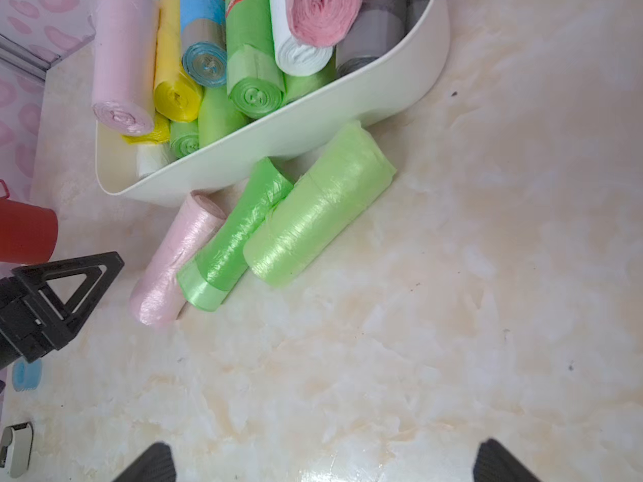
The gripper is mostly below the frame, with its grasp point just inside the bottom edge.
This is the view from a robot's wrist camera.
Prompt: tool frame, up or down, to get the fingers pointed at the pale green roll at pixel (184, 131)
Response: up

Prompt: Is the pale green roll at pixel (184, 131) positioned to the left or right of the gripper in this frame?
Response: left

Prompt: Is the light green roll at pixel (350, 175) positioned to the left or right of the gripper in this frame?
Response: right

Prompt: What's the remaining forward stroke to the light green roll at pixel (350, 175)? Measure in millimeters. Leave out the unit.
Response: 193

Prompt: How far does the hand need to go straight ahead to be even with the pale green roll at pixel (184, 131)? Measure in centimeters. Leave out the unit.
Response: 31.2

